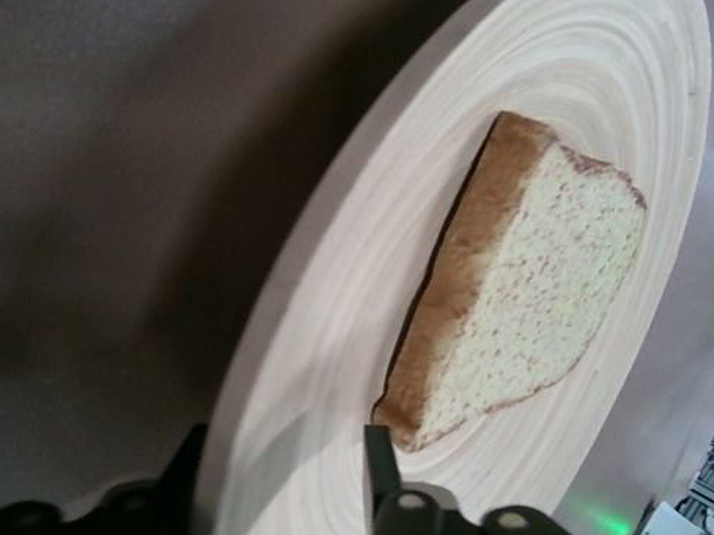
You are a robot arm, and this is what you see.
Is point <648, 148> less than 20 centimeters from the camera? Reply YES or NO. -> NO
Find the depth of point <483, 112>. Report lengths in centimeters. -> 16.5 centimeters
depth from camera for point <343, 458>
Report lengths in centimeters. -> 19.4 centimeters
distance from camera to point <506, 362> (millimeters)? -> 227 millimeters
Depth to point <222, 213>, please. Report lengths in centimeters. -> 14.2 centimeters
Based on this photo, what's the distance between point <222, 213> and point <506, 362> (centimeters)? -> 13.6 centimeters
